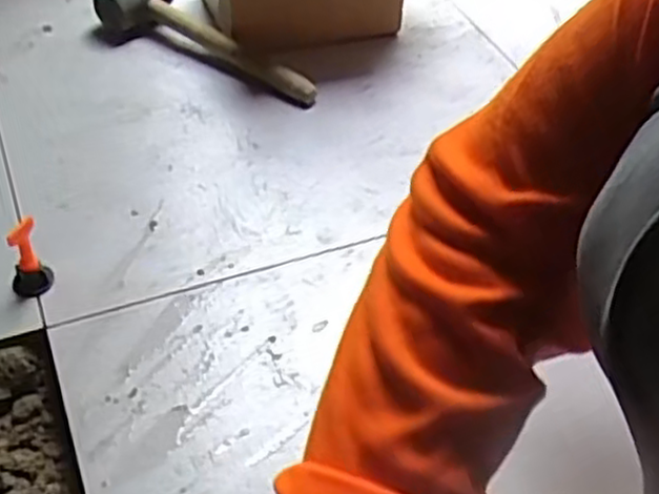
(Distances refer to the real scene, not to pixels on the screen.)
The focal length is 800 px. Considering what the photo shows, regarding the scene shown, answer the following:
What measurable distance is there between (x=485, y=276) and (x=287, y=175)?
535 millimetres

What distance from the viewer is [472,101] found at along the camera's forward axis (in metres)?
0.957

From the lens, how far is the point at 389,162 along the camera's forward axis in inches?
33.06

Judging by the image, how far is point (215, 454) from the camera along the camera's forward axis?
0.594m

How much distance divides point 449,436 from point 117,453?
37.4cm

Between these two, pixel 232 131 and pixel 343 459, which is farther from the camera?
pixel 232 131

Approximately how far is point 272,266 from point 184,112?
248mm

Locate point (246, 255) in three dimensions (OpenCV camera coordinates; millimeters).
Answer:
(-76, 8, 734)

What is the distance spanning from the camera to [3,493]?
1.928 feet

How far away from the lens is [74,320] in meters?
0.680

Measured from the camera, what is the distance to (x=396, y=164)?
0.842m

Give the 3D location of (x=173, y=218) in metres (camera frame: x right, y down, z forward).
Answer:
(-0.148, -0.028, 0.767)

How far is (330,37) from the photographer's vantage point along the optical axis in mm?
1041

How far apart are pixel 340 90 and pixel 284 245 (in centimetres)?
26.2

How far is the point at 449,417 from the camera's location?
11.69 inches

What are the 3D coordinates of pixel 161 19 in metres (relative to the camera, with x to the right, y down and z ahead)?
(-0.204, -0.277, 0.981)

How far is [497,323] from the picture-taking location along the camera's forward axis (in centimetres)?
30.2

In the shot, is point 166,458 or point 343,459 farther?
point 166,458

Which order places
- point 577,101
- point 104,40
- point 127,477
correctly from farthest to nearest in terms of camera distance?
point 104,40
point 127,477
point 577,101

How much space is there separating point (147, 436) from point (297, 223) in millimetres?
257

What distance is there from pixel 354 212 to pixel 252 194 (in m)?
0.105

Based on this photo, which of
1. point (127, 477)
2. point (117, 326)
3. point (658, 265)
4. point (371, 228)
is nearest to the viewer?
point (658, 265)
